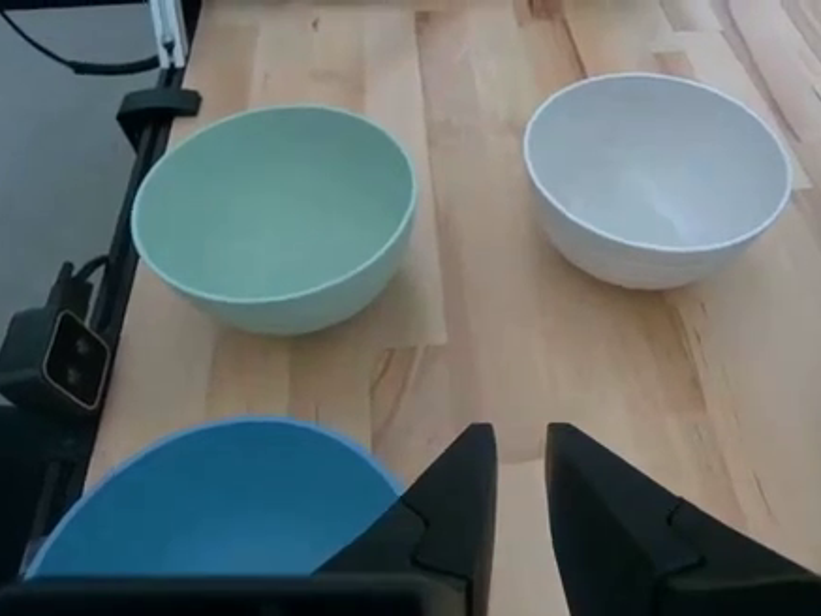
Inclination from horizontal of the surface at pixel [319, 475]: 63 deg
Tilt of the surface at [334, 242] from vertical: 68 deg
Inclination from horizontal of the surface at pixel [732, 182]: 55 deg
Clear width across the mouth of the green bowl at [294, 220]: 14 cm
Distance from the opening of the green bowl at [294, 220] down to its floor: 6 cm
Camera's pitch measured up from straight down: 37 deg
